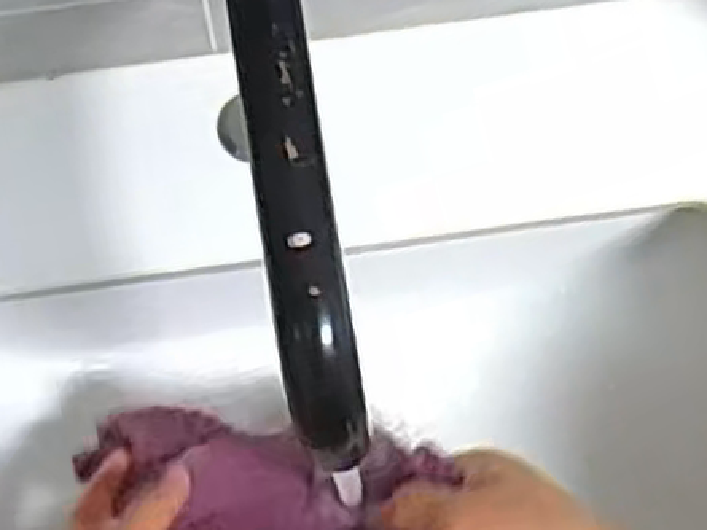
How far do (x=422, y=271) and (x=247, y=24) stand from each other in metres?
0.338

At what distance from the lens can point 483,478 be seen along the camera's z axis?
1.615 ft

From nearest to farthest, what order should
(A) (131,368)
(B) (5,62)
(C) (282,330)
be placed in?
(C) (282,330) → (B) (5,62) → (A) (131,368)

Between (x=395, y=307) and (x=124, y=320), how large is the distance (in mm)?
160

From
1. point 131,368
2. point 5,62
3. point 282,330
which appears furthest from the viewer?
point 131,368

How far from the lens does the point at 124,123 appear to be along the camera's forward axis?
0.538 metres

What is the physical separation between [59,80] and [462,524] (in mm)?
273

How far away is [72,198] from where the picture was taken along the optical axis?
54.2 cm

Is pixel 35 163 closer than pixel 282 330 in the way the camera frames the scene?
No

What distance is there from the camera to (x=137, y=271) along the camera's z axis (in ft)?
1.765

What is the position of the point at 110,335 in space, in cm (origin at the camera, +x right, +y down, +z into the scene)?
(-14.3, 4.1, 67.5)

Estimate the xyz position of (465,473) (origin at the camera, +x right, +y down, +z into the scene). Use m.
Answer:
(0.048, 0.090, 0.506)

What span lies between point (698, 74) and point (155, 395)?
0.349 m

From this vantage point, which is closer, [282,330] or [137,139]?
[282,330]

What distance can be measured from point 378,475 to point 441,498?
1.58 inches

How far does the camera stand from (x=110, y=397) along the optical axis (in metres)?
0.667

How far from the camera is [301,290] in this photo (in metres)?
0.330

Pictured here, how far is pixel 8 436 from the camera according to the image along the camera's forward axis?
0.625 metres

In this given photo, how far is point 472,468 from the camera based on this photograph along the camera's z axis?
507 millimetres

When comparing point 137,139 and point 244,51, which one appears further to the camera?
point 137,139

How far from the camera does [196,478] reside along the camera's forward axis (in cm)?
52.8

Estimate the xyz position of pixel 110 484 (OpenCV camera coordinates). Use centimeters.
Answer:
(-11.4, 10.3, 54.1)
